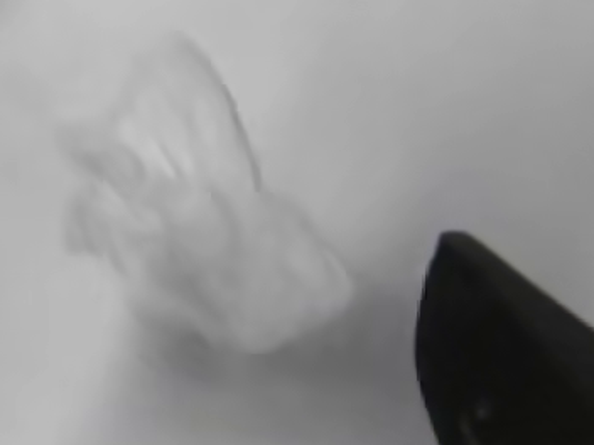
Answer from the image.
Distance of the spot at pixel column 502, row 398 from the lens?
10 cm
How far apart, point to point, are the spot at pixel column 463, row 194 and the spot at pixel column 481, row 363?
13 cm
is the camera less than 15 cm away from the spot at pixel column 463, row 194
no
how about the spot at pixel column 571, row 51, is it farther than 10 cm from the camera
yes
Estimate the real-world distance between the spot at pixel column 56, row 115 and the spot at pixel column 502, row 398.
16 cm
